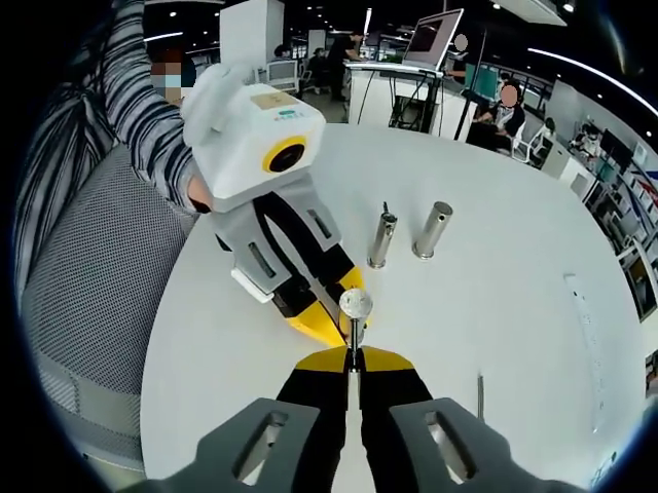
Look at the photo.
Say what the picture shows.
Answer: Two grippers with yellow tips meet around a small part above a white table with metal cylinders on it, in a busy office.
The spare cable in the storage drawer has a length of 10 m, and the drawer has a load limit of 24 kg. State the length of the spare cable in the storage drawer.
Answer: The spare cable is 10 m long.
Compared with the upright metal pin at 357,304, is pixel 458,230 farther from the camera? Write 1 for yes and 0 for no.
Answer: 1
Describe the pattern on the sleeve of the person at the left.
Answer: Dark and light stripes
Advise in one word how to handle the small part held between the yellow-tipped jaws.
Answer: Gently
